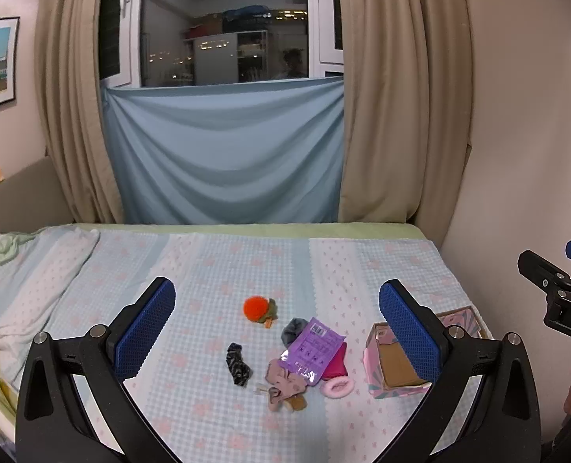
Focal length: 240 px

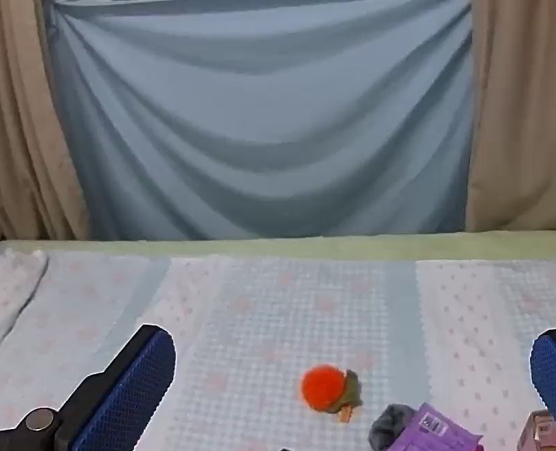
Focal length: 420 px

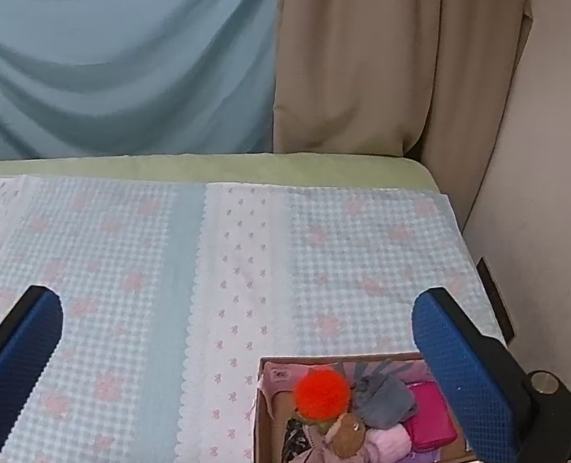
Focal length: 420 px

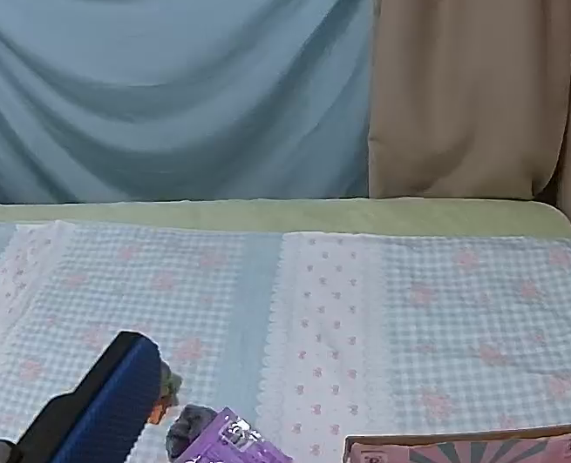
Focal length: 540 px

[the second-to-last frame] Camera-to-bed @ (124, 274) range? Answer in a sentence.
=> From the lens, the bed @ (124, 274) is about 72.9 centimeters away.
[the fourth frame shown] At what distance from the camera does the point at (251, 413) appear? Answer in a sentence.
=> By my estimate, the point at (251, 413) is 66.4 centimeters from the camera.
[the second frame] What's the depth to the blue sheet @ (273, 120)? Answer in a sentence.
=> The depth of the blue sheet @ (273, 120) is 112.2 centimeters.
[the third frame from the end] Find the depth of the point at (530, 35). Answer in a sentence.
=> The distance between the lens and the point at (530, 35) is 70.9 centimeters.
